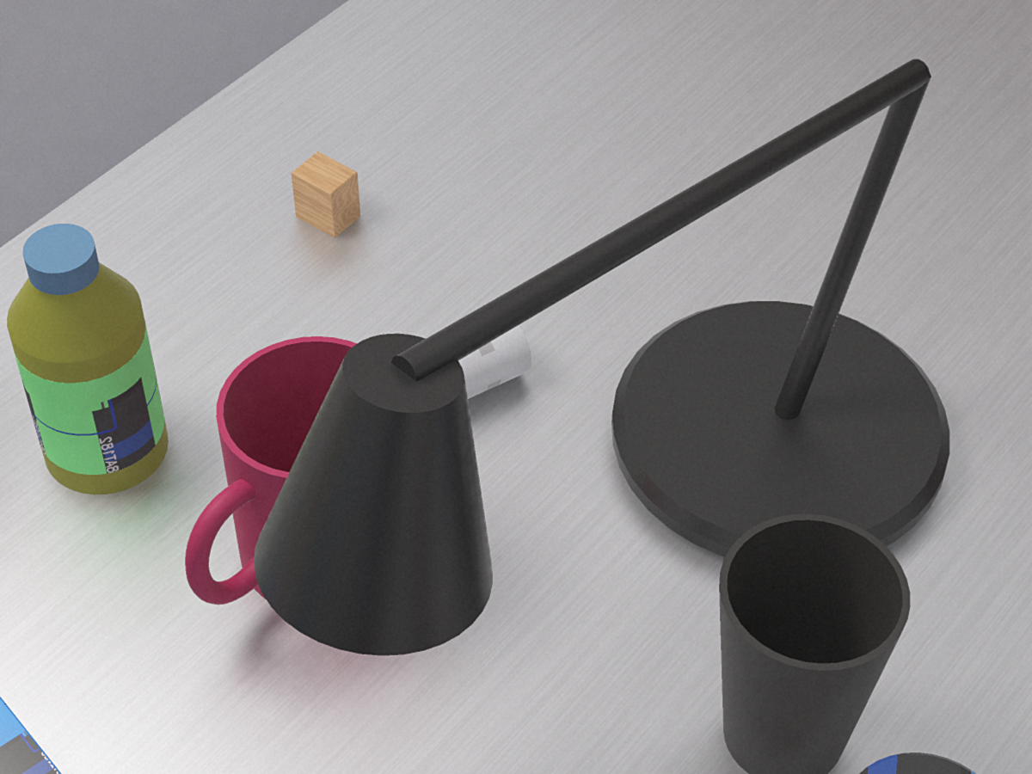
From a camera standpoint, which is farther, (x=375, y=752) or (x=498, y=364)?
(x=498, y=364)

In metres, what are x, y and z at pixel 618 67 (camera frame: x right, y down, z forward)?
(0.059, -0.183, 1.094)

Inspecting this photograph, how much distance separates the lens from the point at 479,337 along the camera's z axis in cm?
63.6

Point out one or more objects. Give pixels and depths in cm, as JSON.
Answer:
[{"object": "block", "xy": [326, 194], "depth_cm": 97.8}]

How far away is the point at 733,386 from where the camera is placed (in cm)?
91.0

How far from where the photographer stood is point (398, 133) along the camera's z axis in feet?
3.460

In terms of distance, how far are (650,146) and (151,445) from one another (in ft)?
1.094

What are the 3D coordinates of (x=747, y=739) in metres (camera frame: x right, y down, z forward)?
(0.093, 0.142, 0.770)

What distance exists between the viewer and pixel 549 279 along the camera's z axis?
0.659 metres

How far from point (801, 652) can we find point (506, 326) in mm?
239

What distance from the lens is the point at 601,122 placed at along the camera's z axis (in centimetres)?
106.2

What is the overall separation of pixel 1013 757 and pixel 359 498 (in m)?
0.334

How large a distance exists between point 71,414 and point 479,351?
19.1 centimetres

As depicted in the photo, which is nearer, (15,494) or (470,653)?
(470,653)

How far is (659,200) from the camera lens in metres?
1.021

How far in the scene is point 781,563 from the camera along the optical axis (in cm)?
76.5

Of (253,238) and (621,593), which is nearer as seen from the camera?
(621,593)

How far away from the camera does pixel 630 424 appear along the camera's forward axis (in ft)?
2.932
